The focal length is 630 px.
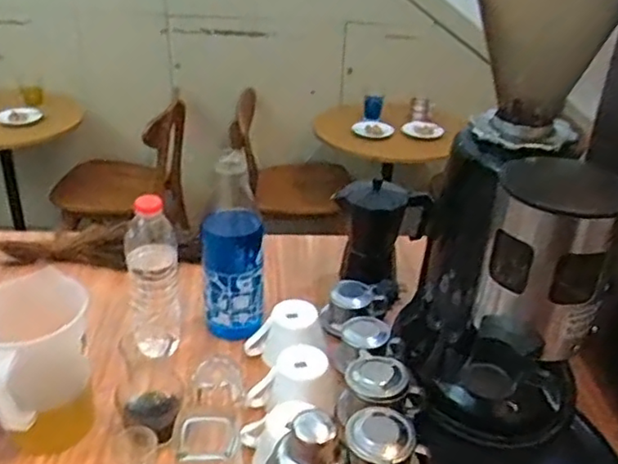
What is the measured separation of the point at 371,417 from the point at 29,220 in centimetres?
241.8

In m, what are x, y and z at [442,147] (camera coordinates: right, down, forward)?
(0.426, -0.270, 2.014)

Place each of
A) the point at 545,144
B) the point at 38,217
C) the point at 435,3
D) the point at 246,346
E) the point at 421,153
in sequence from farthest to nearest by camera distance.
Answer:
the point at 38,217 → the point at 435,3 → the point at 421,153 → the point at 246,346 → the point at 545,144

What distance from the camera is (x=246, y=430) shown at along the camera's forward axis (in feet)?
2.366

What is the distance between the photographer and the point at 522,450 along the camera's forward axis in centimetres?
71.6

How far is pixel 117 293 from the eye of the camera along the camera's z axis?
0.994 metres

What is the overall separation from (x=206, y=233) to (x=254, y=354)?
0.174 m

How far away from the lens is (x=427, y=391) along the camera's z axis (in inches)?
29.39

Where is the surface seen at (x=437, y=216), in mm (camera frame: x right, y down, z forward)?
(194, -24, 951)

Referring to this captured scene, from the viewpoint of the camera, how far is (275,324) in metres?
0.818

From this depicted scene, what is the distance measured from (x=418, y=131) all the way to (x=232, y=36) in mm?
900

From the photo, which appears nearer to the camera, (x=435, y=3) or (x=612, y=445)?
(x=612, y=445)

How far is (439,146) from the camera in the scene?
202.4 centimetres

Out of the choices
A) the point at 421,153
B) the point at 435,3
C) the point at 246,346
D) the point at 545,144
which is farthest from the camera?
the point at 435,3

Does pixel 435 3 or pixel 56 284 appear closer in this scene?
pixel 56 284

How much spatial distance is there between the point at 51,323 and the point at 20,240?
1.265ft

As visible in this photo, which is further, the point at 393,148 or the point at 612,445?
the point at 393,148

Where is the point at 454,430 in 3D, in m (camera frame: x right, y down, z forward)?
(0.169, 0.231, 0.734)

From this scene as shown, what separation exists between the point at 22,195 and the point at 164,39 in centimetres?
87.4

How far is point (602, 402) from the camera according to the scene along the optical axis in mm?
730

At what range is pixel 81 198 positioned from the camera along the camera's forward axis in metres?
2.271

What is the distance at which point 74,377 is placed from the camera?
671mm

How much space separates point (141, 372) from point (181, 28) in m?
2.102
